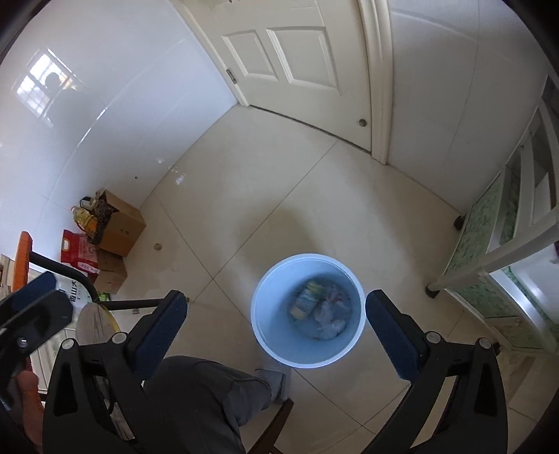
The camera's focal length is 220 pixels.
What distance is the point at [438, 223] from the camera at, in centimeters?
62.9 cm.
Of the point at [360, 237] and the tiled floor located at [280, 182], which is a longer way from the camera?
The tiled floor located at [280, 182].
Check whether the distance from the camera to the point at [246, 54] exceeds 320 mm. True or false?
True.
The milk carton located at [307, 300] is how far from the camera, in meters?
0.616 m.
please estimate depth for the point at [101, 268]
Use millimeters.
907 mm.
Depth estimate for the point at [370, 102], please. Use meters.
0.581 m.
